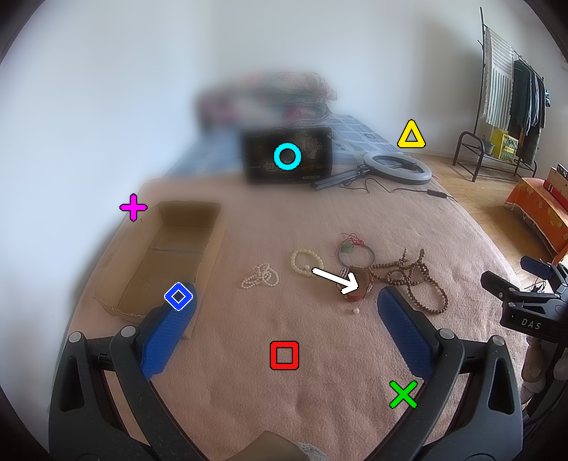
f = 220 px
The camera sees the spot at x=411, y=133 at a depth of 64.7 inches.
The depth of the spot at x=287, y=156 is 21.6 inches.
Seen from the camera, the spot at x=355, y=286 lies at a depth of 12.9 inches.
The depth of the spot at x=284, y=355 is 9.8 inches.
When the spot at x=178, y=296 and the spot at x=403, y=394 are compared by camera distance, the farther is the spot at x=403, y=394.
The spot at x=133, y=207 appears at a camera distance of 20.4 inches.
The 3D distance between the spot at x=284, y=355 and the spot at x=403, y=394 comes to 6.7 inches.
